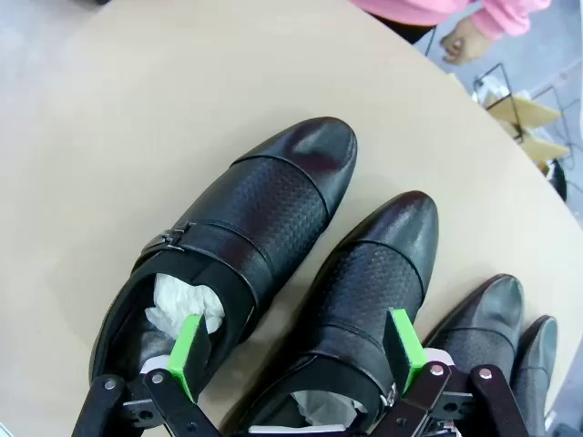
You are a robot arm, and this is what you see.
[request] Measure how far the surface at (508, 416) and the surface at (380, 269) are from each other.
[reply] 0.157 m
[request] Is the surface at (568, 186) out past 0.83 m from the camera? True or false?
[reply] true
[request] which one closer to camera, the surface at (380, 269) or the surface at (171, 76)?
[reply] the surface at (380, 269)
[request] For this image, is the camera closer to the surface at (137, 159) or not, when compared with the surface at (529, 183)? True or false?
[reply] true
